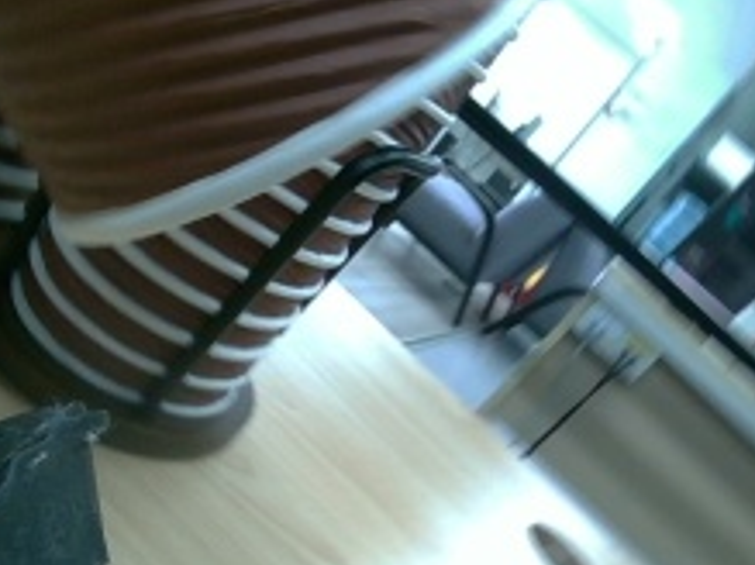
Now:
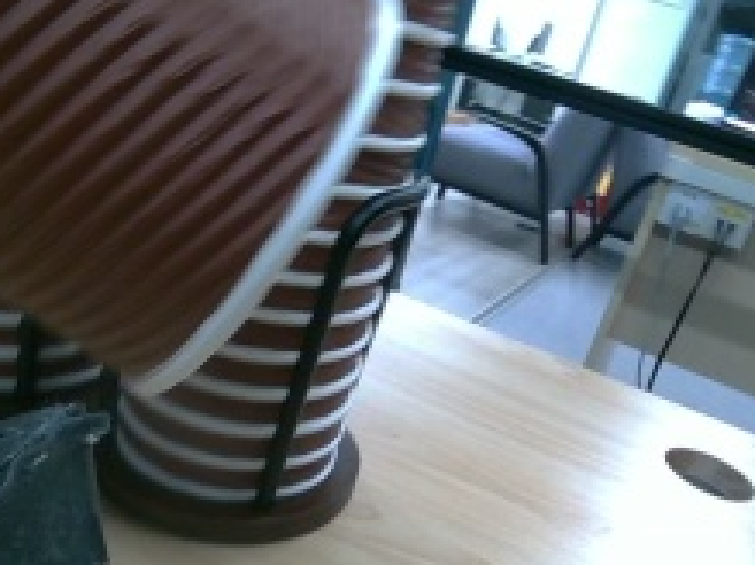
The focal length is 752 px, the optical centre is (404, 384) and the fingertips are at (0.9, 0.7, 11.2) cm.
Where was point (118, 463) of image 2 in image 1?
[10, 313]
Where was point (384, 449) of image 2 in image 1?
[277, 413]
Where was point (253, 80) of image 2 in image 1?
out of view
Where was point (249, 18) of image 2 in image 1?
out of view
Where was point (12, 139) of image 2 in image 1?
out of view
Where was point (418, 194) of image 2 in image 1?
[425, 166]
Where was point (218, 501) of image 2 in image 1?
[99, 389]
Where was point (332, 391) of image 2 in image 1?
[263, 326]
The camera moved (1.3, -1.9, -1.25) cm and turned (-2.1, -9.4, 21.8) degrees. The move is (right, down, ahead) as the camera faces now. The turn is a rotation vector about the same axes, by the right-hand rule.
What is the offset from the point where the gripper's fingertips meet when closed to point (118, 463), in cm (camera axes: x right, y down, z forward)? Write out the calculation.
Same point in image 1: (10, 313)
Lens distortion: small
Without the rotation = (10, 313) rotated by (2.1, 9.4, -21.8) degrees = (150, 411)
Shift in y = 411 − 463 = -52 px
Pixels from centre = 411 − 384 = 27 px
Depth = (focal length × move down − pixels from centre × move ahead) ÷ shift = (752 × (-1.9) − 27 × (-1.25)) ÷ (-52) = (-1428.8 − (-33.75)) ÷ (-52) = -1395.05 ÷ (-52) = 26.8 cm
Right of the camera = (x − centre x) × depth ÷ focal length = (118 − 404) × 26.8 ÷ 752 = -10.2 cm
Down from the camera = (y − centre y) × depth ÷ focal length = (463 − 384) × 26.8 ÷ 752 = 2.8 cm
From the fingertips = (right, down, depth) − fingertips = (-10.2, 2.8, 26.8) − (0.9, 0.7, 11.2) = (-11.1, 2.1, 15.6) cm
Between the fingers? no
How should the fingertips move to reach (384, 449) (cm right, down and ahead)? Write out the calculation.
Same point in image 1: (277, 413)
Lens distortion: small
Without the rotation = (277, 413) rotated by (2.1, 9.4, -21.8) degrees = (413, 407)
Shift in y = 407 − 449 = -42 px
Pixels from centre = 407 − 384 = 23 px
Depth = (focal length × move down − pixels from centre × move ahead) ÷ shift = (752 × (-1.9) − 23 × (-1.25)) ÷ (-42) = (-1428.8 − (-28.75)) ÷ (-42) = -1400.05 ÷ (-42) = 33.3 cm
Right of the camera = (x − centre x) × depth ÷ focal length = (384 − 404) × 33.3 ÷ 752 = -0.9 cm
Down from the camera = (y − centre y) × depth ÷ focal length = (449 − 384) × 33.3 ÷ 752 = 2.9 cm
From the fingertips = (right, down, depth) − fingertips = (-0.9, 2.9, 33.3) − (0.9, 0.7, 11.2) = (-1.8, 2.2, 22.1) cm
Between the fingers? no
